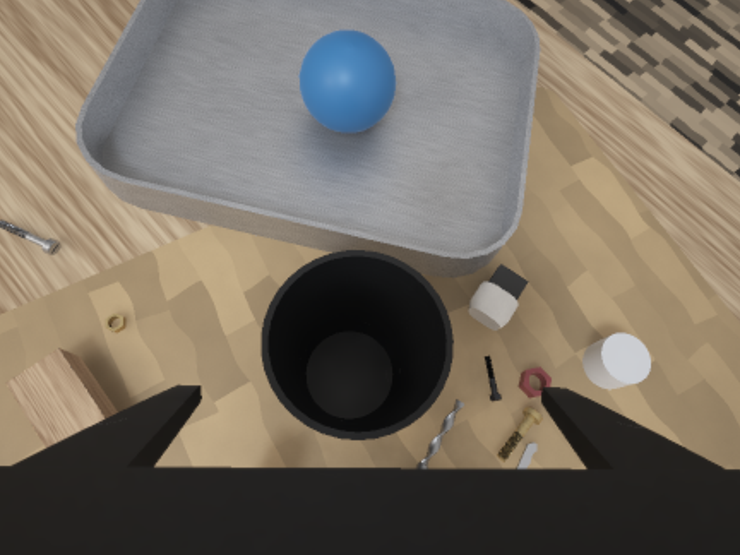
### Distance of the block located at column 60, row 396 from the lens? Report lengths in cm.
25.5

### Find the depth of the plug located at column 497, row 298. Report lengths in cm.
29.9

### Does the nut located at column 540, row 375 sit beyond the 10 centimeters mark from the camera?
yes

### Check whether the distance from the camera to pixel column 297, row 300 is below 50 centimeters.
yes

